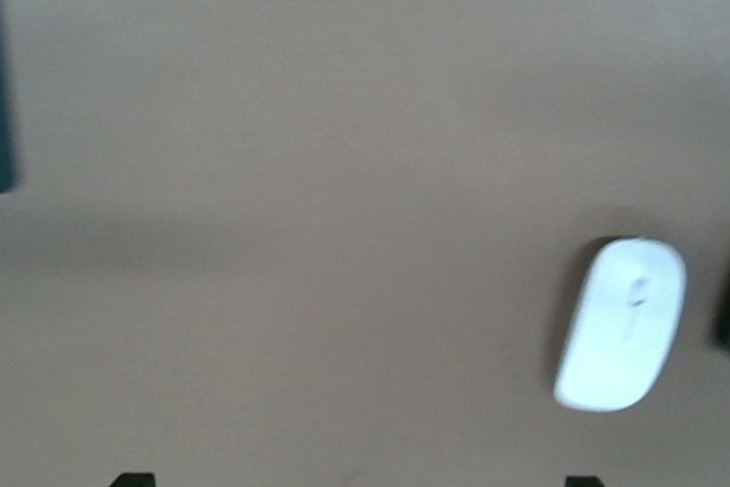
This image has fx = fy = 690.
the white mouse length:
109 millimeters
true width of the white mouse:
60 millimeters
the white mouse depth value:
397 millimeters
